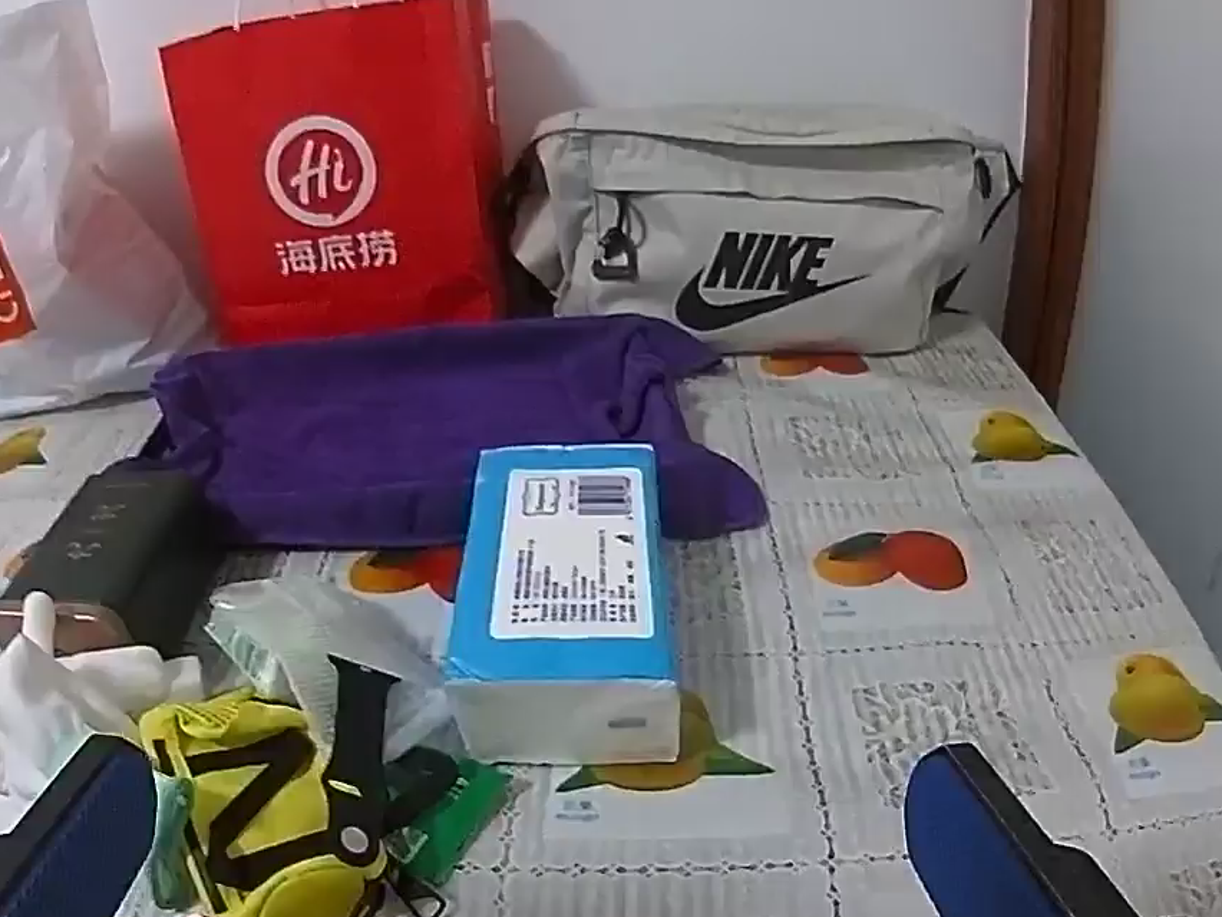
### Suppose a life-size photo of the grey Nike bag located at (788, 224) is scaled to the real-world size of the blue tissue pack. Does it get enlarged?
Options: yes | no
no

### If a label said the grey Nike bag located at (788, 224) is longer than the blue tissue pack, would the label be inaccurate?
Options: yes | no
no

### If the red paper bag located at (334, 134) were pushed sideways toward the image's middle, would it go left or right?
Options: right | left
right

